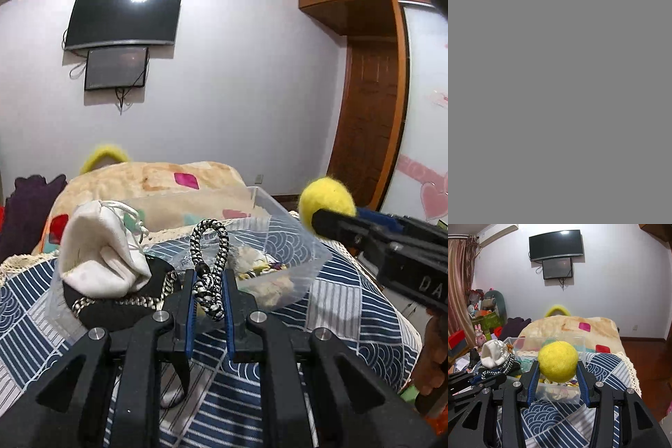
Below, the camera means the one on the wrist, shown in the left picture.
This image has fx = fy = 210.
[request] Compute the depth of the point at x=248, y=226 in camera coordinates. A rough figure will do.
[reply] ~0.34 metres.
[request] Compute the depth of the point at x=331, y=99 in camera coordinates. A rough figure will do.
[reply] ~1.75 metres.
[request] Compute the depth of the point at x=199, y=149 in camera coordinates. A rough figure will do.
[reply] ~1.53 metres.
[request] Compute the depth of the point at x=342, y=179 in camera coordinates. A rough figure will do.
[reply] ~1.93 metres.
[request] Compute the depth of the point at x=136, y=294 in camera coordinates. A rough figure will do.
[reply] ~0.12 metres.
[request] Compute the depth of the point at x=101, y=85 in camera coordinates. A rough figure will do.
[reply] ~0.93 metres.
